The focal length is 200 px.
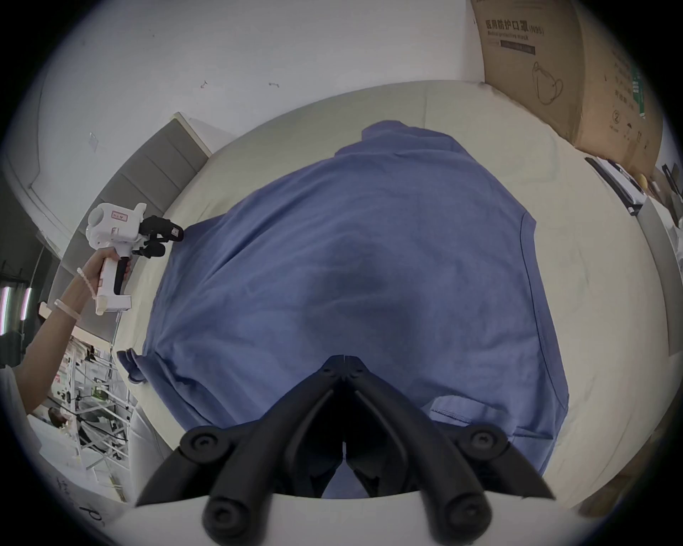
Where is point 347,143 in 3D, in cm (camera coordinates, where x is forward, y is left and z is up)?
(34.3, -1.1, 25.3)

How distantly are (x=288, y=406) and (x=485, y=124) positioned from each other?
0.506m

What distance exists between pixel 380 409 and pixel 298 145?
516 mm

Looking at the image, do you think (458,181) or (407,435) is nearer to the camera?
(407,435)

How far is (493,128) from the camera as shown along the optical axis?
0.821ft

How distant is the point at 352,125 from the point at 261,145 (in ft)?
1.075

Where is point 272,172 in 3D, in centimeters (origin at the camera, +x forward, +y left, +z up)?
(38.2, 14.6, 21.6)

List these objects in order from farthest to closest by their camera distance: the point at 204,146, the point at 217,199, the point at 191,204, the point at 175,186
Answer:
the point at 204,146
the point at 175,186
the point at 191,204
the point at 217,199

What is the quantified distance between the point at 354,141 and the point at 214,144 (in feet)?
3.568

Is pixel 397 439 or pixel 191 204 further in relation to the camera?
pixel 191 204

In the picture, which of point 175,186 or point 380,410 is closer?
point 380,410

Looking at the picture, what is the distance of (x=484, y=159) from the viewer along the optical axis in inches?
8.61

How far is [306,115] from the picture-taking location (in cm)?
57.9

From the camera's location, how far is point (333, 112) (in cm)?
49.6

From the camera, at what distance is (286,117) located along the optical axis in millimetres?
667

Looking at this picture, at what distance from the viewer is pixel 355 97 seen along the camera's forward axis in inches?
21.28

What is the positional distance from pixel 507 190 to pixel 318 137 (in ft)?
1.328

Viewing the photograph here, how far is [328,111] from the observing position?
1.714 ft

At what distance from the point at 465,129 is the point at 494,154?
0.097 metres

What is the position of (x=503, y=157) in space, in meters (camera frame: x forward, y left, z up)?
(0.210, -0.249, 0.178)

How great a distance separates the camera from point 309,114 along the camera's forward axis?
56.5cm

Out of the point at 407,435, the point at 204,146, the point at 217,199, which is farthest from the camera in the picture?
the point at 204,146

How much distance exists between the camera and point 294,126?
54.0 centimetres
